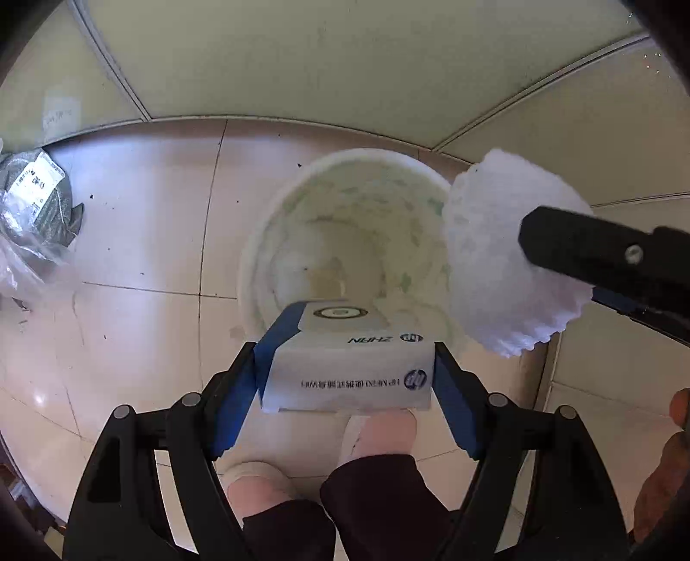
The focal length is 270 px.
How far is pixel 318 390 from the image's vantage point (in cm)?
9.3

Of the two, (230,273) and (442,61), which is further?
(230,273)

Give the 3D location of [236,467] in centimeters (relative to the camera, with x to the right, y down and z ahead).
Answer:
(-16.4, 28.1, 29.7)

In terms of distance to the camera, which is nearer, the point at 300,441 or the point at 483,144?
the point at 483,144

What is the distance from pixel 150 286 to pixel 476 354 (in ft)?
1.69

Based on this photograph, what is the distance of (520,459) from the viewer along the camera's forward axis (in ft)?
0.14

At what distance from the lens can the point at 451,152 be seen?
304mm

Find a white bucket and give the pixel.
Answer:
(302, 194)

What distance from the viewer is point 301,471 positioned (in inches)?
13.11

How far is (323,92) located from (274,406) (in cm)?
25.5

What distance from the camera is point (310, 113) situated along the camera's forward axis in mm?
247

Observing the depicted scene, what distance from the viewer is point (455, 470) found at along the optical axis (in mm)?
419

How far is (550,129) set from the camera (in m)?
0.19

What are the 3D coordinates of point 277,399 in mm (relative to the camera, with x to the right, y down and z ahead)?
(-26, 47, 93)

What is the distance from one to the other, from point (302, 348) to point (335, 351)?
0.042 ft

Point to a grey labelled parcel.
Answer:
(39, 207)

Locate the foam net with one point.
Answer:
[487,250]

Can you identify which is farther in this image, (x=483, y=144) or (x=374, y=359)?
(x=483, y=144)

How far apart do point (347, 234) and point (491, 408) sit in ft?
0.94

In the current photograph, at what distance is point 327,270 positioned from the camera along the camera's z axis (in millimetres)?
328
